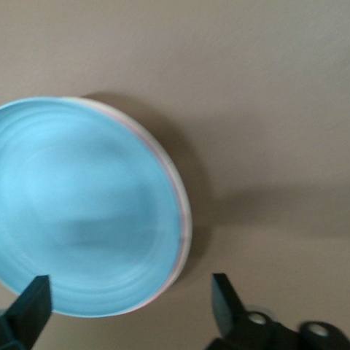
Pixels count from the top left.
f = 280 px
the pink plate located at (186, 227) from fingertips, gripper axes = Right 0.038 m; up 0.015 m; forward 0.053 m
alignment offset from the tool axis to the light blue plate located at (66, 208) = Left 0.064 m; up 0.020 m
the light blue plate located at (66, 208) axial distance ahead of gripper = 0.093 m
